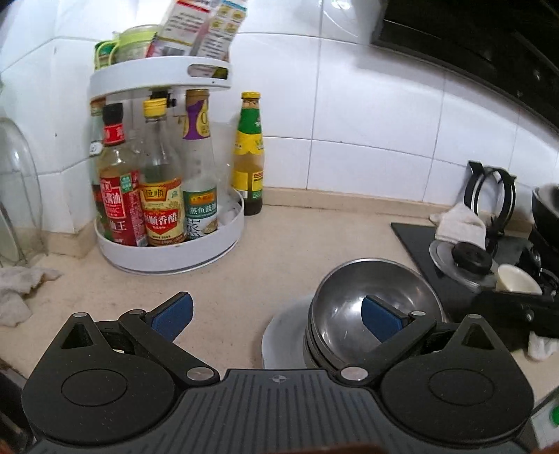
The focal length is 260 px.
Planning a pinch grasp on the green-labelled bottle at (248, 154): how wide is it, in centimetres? about 6 centimetres
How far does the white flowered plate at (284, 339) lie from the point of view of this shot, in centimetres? about 29 centimetres
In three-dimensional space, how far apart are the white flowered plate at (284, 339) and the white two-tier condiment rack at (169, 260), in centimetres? about 20 centimetres
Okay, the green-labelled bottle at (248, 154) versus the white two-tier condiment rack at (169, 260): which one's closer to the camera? the white two-tier condiment rack
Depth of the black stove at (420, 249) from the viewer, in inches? about 19 inches
